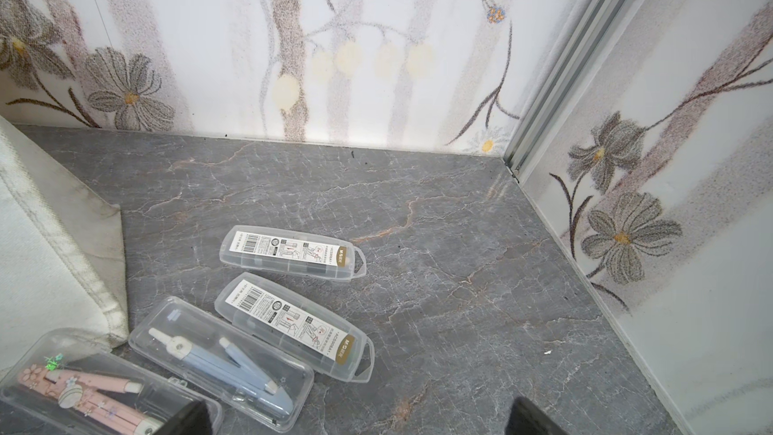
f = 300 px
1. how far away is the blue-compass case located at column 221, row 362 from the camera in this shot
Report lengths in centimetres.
about 23.4 cm
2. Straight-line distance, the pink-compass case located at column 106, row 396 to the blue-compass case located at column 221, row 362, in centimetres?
about 7.3 cm
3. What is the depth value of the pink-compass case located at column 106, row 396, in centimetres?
about 20.4 cm
